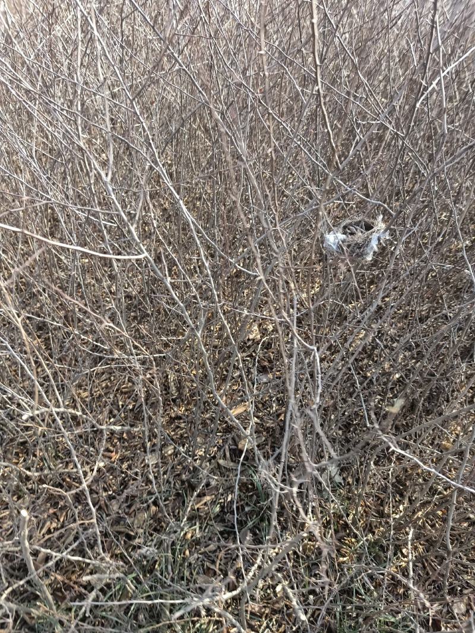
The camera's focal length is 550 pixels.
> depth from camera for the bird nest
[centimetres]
97.8 centimeters
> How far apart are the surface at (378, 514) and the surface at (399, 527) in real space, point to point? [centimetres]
7.1 centimeters
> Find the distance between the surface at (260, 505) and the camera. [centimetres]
122.2 centimeters
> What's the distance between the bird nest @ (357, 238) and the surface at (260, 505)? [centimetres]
63.1 centimeters
